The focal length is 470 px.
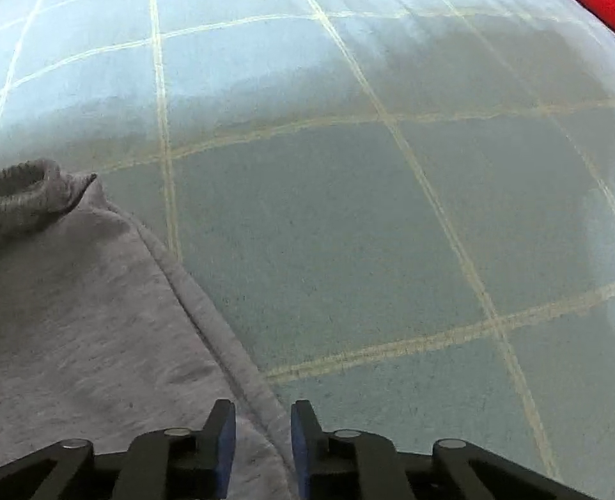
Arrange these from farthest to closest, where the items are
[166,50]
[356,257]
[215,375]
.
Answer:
[166,50]
[356,257]
[215,375]

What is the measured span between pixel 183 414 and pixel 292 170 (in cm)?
17.5

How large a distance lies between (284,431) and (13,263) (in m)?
0.16

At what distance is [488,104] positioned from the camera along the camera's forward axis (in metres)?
0.37

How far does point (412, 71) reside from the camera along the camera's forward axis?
0.39 meters

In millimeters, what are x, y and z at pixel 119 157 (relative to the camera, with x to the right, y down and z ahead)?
(-126, -66, 310)

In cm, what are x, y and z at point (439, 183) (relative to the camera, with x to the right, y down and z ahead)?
(8.6, -4.5, 30.7)

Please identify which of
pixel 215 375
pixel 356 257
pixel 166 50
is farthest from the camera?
pixel 166 50

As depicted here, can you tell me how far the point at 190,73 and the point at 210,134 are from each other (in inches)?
3.28

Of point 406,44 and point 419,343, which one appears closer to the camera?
point 419,343

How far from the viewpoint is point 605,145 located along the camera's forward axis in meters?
0.36

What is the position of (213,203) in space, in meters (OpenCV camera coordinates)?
(-0.056, -0.029, 0.287)

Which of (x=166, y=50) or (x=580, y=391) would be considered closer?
(x=580, y=391)

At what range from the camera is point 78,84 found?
0.37 metres

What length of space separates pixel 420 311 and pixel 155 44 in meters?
0.33

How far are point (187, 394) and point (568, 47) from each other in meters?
0.54

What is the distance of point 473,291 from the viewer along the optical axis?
0.26m

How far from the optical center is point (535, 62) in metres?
0.42

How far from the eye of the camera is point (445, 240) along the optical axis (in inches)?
10.96

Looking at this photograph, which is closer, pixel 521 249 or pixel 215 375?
pixel 215 375

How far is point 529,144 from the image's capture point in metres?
0.34

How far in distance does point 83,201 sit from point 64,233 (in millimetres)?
20

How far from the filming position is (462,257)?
272 millimetres
